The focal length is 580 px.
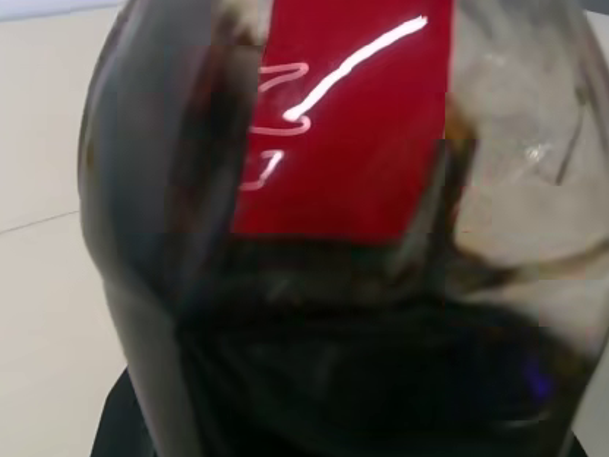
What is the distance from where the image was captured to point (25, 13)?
0.552 meters

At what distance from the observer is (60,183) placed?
11.28 inches

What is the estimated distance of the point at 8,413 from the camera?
0.568 feet

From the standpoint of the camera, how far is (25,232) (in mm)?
251

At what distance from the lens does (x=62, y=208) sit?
10.53 inches
